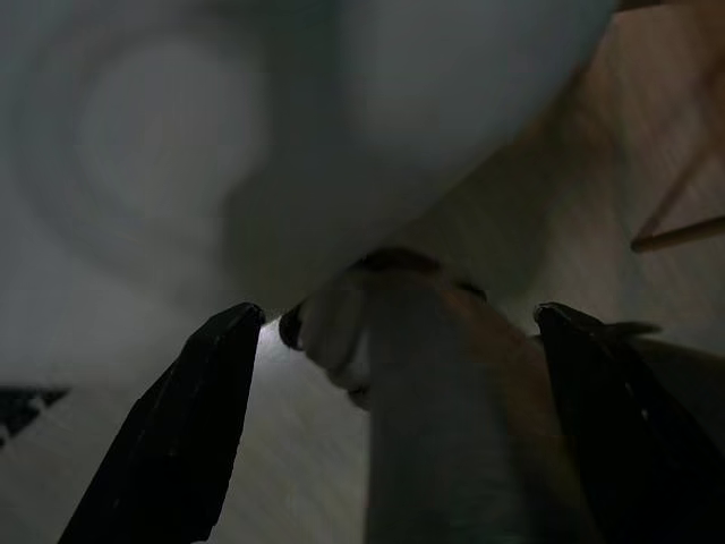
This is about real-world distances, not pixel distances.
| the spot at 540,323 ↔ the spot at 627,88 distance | 66.5 centimetres. |
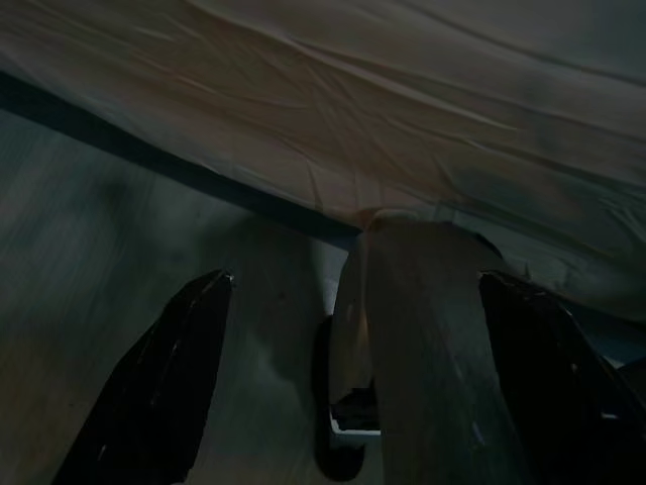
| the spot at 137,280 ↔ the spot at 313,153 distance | 34.4 centimetres. |
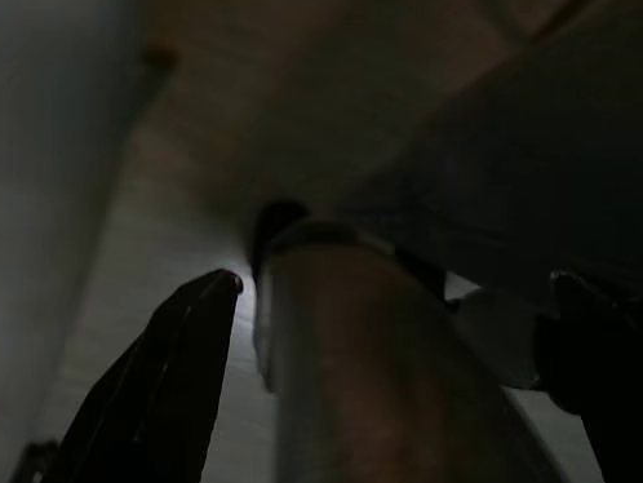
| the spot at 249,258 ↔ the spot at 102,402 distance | 54.7 centimetres. |
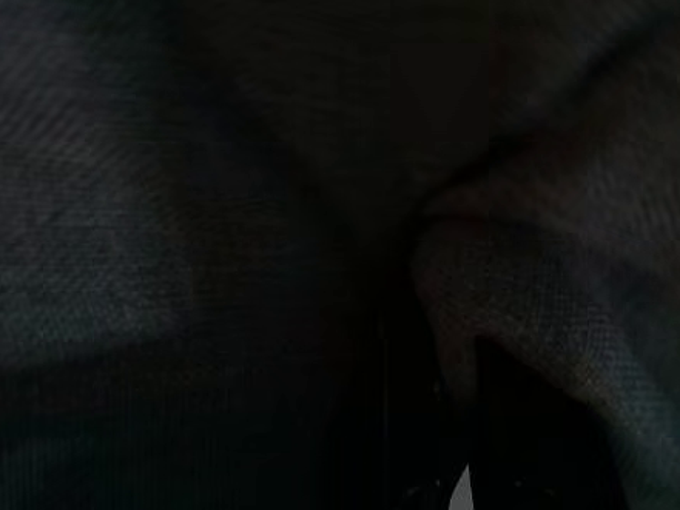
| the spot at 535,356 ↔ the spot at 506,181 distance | 2.0 centimetres. |
